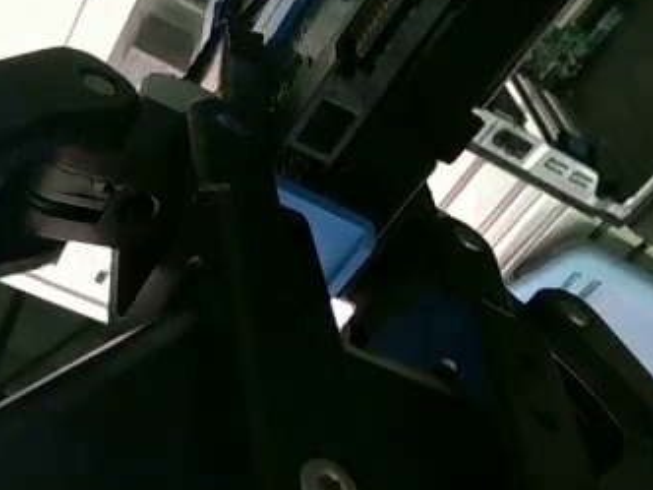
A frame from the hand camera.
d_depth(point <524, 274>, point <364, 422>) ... 0.538 m
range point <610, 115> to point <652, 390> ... 0.379 m
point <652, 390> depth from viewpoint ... 0.116 m
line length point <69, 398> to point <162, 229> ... 0.045 m
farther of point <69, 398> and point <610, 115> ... point <610, 115>
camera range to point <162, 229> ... 0.112 m
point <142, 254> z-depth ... 0.110 m
